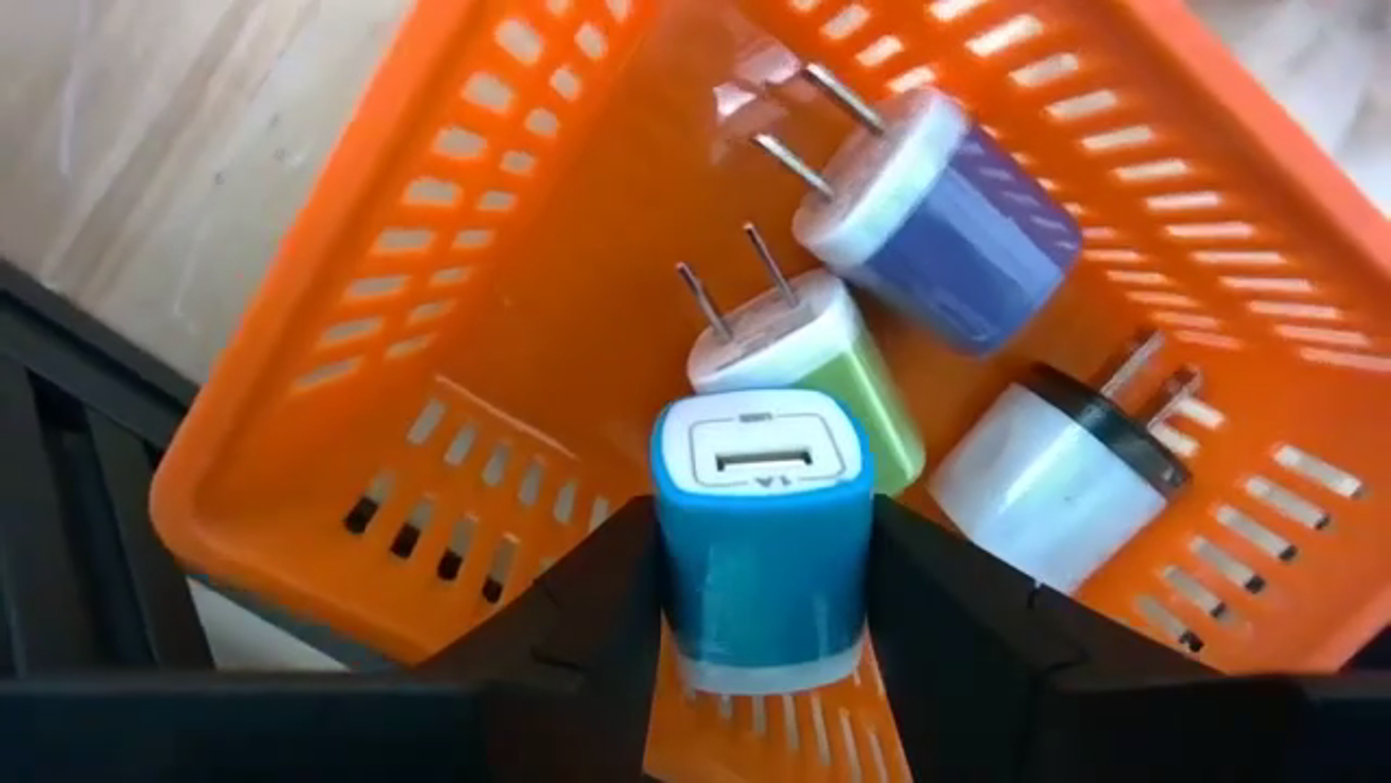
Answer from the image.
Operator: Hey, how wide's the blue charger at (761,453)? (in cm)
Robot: Approximately 2.4 centimetres.
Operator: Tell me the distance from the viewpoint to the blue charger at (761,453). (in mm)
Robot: About 85 millimetres.
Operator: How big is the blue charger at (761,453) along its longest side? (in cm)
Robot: Somewhere around 3.9 centimetres.
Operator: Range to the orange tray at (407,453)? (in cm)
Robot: Looks like 11.1 centimetres.
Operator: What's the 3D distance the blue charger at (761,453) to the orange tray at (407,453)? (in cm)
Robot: Estimated: 5.9 centimetres.
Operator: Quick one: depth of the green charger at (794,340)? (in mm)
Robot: Somewhere near 103 millimetres.
